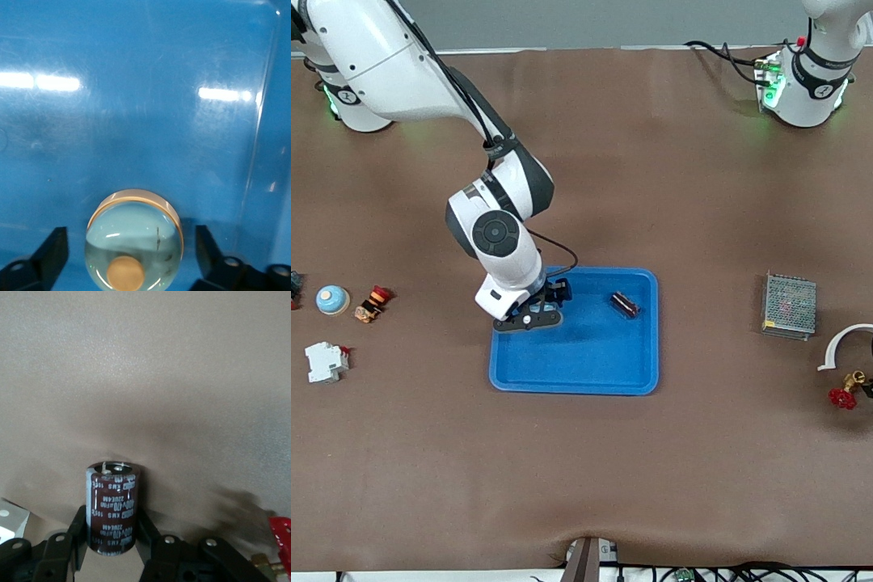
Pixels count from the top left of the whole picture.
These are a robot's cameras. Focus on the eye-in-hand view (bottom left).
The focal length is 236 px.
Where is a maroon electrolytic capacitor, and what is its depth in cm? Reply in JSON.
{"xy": [112, 509], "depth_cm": 12.4}
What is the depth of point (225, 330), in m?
0.126
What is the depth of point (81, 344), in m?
0.136
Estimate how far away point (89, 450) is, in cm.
14.8
